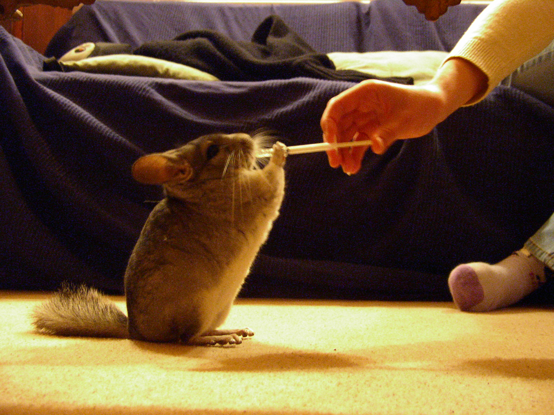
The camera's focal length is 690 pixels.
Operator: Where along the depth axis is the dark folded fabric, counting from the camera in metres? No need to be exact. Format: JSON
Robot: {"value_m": 1.5}
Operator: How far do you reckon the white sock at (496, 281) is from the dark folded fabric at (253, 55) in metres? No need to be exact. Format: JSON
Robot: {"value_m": 0.7}
